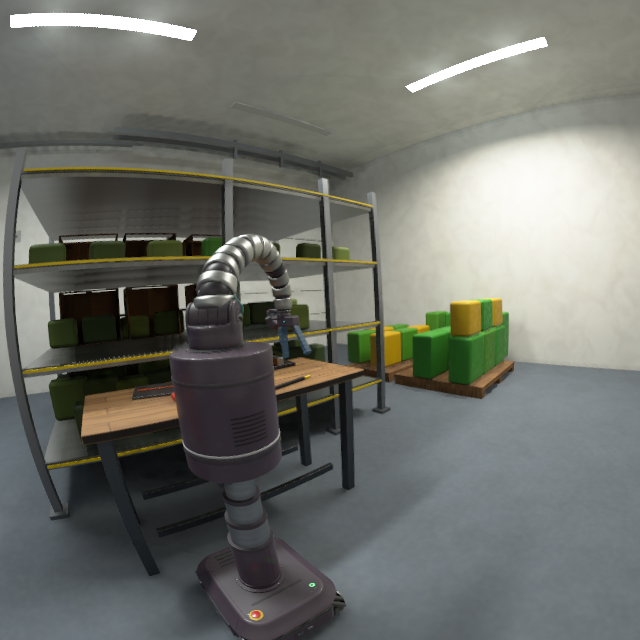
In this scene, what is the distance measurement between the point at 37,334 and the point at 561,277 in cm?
839.1

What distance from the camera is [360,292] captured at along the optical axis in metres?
7.171

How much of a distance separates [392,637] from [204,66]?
519.8 cm

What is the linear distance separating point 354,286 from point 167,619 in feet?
22.993

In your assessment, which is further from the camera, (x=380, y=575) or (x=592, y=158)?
(x=592, y=158)

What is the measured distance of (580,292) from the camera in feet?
11.786

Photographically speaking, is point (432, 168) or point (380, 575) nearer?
point (380, 575)

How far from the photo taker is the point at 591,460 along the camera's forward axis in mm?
1480

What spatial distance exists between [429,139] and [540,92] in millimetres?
2527

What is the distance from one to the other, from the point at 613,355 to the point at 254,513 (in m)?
5.185

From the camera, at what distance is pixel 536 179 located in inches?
152.24

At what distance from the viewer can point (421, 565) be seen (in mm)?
1068

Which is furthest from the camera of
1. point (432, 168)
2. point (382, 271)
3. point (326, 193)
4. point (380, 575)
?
point (382, 271)

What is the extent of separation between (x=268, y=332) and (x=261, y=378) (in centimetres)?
200.9

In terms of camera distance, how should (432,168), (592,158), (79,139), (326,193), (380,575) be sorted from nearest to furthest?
(380,575) → (326,193) → (592,158) → (79,139) → (432,168)

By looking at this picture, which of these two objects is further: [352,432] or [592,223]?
[592,223]

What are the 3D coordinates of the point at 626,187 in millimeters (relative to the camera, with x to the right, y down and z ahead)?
(4524, -1956, 2711)

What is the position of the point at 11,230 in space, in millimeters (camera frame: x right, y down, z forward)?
(-1708, -495, 1074)

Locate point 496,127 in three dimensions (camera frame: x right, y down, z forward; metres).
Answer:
(3.119, -3.402, 4.177)

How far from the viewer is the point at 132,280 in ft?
7.971

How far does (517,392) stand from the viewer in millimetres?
3132

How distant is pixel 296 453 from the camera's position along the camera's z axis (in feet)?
7.636

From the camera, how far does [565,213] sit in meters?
3.605
